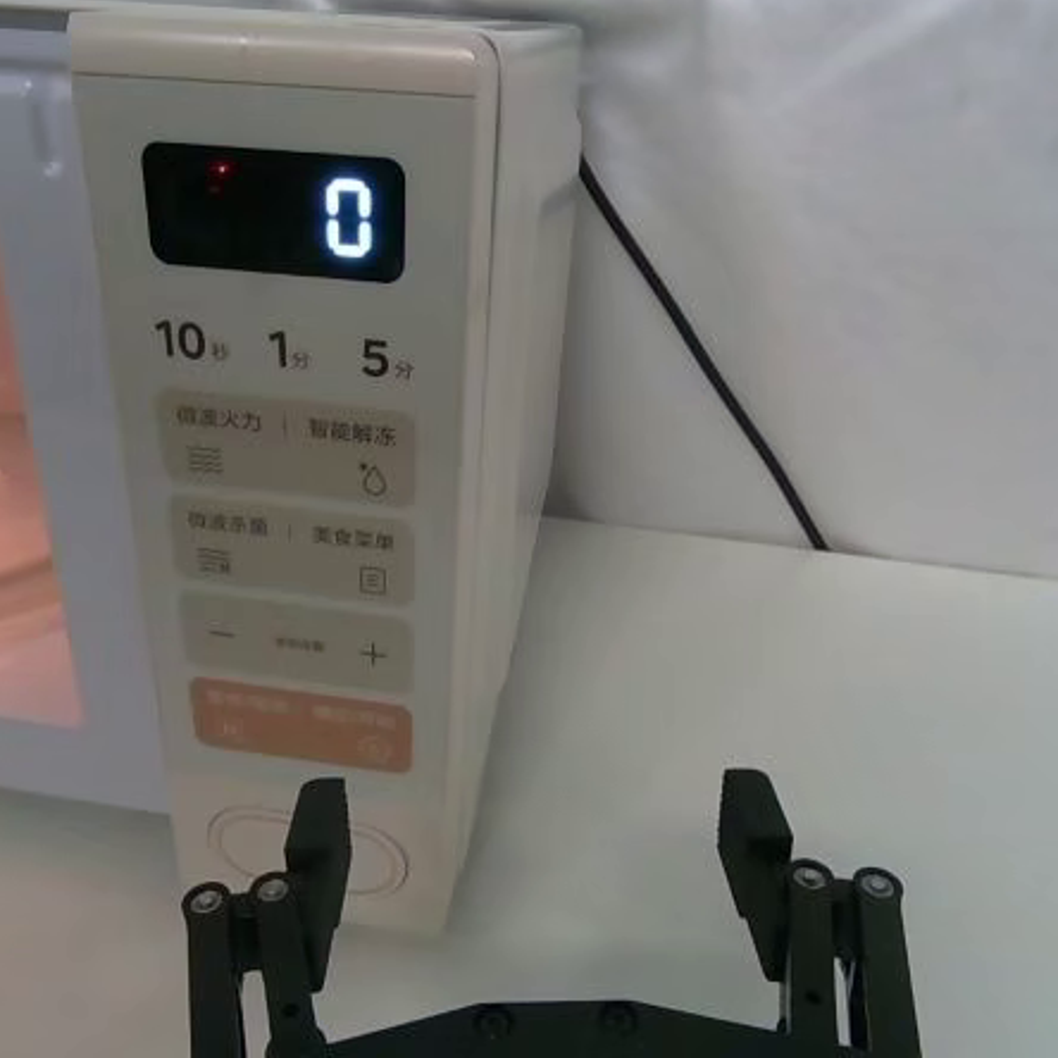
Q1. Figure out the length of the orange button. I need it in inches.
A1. ~2.3 inches.

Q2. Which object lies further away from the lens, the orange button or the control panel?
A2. The orange button.

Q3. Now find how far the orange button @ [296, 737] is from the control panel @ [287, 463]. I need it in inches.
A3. ~3.1 inches.

